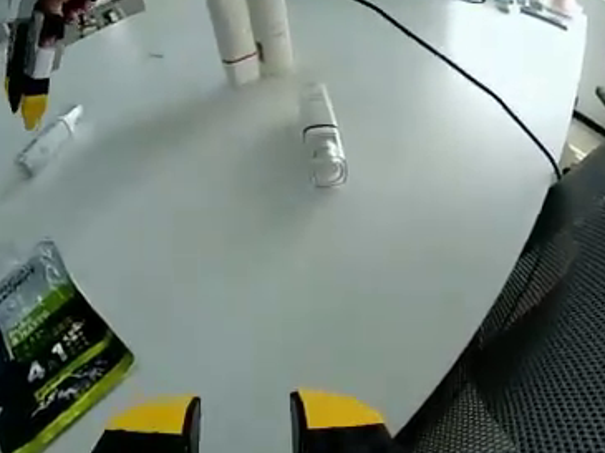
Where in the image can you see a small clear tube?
[48, 140]

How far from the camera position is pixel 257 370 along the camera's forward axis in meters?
0.171

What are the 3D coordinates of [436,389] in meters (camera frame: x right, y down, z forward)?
(0.073, 0.082, 0.159)

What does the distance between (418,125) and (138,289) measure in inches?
11.00

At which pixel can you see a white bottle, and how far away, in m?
(322, 135), 0.262 m

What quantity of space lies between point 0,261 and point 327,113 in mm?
319

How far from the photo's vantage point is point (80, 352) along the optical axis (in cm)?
17.3

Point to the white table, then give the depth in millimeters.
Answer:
(191,248), 228 millimeters

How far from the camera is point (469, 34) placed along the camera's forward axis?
0.524m

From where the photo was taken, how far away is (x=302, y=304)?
197 mm

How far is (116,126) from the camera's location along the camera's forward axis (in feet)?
1.169

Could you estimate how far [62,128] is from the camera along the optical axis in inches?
14.25

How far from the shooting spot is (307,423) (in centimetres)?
8.8

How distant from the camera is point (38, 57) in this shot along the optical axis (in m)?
0.235

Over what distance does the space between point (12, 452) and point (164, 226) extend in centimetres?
19.6

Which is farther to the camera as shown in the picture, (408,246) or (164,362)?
(408,246)

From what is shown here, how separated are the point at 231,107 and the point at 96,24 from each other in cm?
440.9

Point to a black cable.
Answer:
(445,58)

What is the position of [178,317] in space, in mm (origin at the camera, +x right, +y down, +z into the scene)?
(-72, 54, 193)

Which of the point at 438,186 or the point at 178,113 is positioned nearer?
the point at 438,186

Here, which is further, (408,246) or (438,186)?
(438,186)
